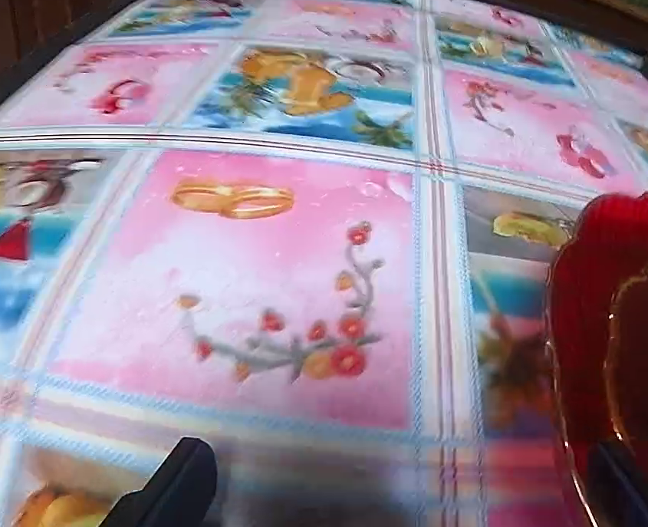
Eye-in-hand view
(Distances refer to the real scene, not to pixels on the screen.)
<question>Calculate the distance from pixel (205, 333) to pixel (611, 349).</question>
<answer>Roughly 0.129 m.</answer>
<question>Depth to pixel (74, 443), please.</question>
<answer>Roughly 0.123 m.</answer>
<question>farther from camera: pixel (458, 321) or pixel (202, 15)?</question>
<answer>I'd go with pixel (202, 15).</answer>
